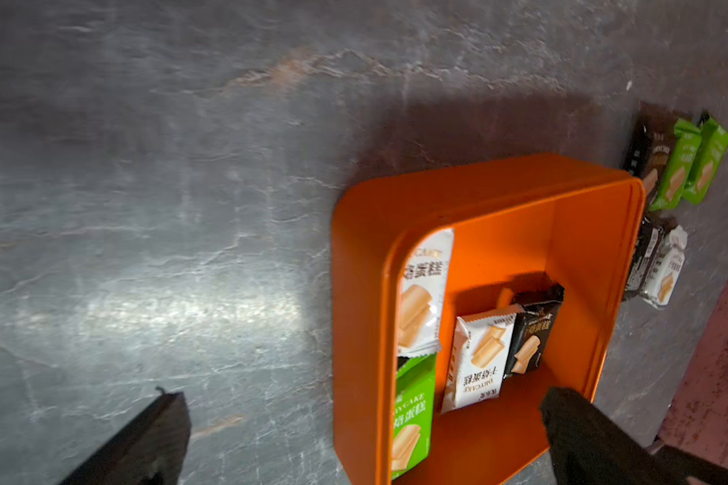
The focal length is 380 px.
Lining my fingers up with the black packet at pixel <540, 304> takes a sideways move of 13 cm to the right.
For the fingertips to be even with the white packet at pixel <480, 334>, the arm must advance 12 cm.
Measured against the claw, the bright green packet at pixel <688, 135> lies right.
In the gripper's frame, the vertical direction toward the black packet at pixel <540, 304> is down.
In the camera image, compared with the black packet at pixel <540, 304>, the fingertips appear lower.
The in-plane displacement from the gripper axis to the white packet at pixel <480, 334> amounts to 8 cm to the right and 10 cm down.
